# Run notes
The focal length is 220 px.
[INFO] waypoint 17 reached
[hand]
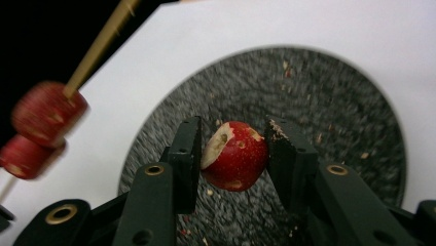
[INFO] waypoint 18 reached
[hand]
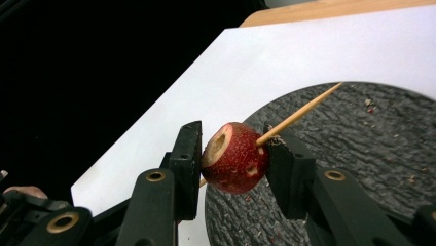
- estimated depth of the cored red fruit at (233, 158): 87 millimeters.
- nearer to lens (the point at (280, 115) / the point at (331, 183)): The point at (331, 183).
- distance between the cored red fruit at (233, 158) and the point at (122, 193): 330 millimeters.
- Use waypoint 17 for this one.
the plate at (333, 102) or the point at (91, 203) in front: The plate at (333, 102).
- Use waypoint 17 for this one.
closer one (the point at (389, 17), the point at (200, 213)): The point at (200, 213).
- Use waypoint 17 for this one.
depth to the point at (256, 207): 142 millimeters.
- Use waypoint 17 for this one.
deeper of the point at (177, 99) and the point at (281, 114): The point at (177, 99).
